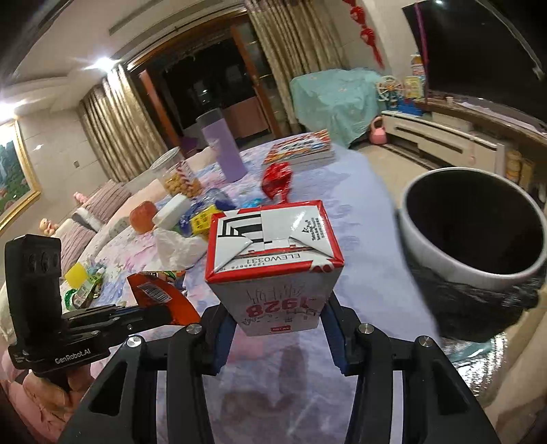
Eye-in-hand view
How wide is the red wrapper @ column 278, row 175 where the fingers would close on it (cm)? Digits only.
=> 4.6
Estimate the true distance between the purple bottle @ column 215, row 130 and the red wrapper @ column 278, row 175. [cm] Digits only.
=> 25.2
What's the depth of the red wrapper @ column 278, row 175 in this frame (cm)? Digits only.
=> 32.4
